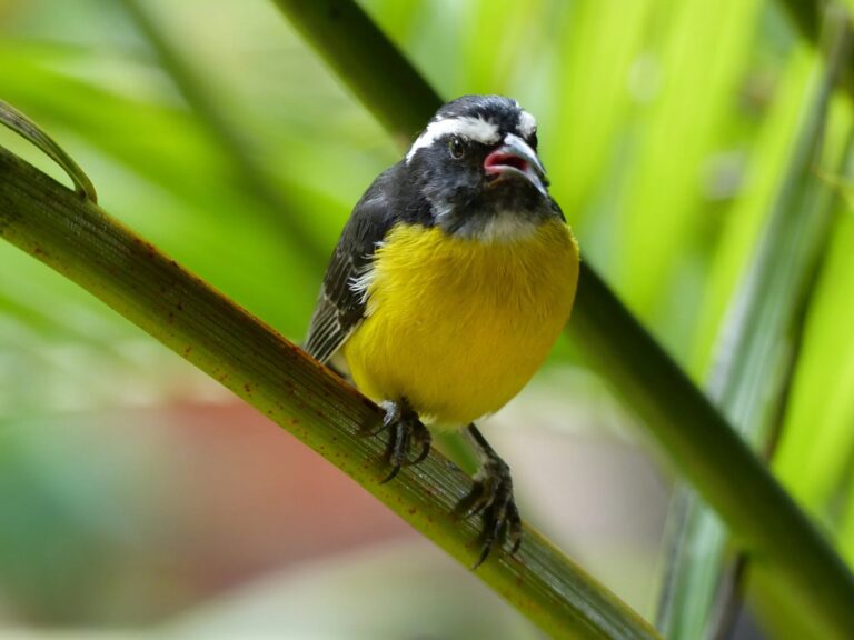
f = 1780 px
The span of the bird at [450, 291] from edge to edge is 41 mm.
The camera is separated from the bird at [450, 291] by 292 mm.
